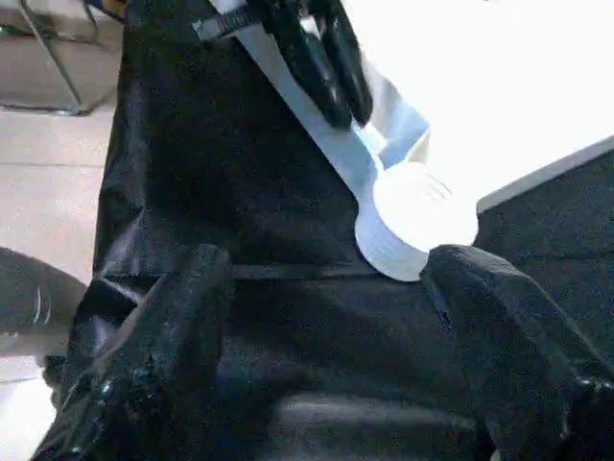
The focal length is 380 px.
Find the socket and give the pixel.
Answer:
(413, 226)

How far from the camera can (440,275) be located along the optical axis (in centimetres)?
9.2

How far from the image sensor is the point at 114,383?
0.179 feet

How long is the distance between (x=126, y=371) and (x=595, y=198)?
0.320 metres

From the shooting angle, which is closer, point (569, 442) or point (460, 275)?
point (569, 442)

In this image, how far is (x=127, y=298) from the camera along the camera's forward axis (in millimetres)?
148

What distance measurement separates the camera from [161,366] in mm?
59

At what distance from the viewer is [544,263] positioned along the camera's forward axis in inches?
8.79

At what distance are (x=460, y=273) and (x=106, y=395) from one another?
2.82 inches

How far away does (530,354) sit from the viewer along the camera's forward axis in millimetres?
64

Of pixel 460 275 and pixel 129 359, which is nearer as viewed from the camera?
pixel 129 359

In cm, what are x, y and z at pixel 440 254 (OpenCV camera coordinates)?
(3.3, 0.4, 9.4)

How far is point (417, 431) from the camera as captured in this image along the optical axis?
0.484 ft

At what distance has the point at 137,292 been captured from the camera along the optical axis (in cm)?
15.0

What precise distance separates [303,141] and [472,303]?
0.161 metres

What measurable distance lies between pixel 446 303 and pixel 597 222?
234mm

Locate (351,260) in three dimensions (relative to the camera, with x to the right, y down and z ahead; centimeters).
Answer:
(2.1, 1.2, 18.4)

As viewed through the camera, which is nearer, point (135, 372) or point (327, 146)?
point (135, 372)
